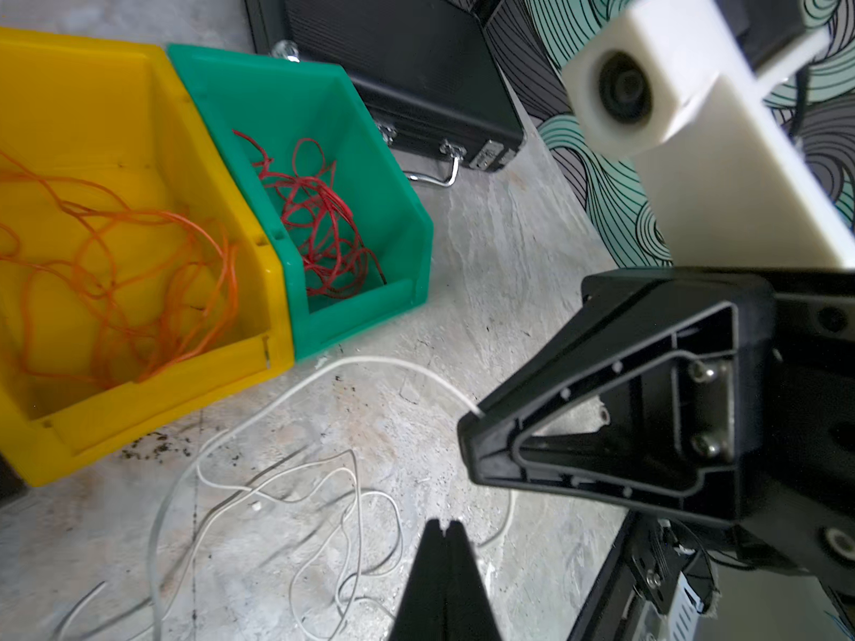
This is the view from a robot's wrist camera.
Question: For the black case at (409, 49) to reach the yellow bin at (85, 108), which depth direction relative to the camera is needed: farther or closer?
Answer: closer

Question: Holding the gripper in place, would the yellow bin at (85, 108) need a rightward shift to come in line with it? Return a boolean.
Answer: true

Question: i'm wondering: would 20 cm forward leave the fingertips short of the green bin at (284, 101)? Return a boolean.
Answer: true

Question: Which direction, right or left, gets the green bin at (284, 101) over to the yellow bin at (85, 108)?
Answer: left

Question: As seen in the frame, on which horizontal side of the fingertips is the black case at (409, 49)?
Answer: left

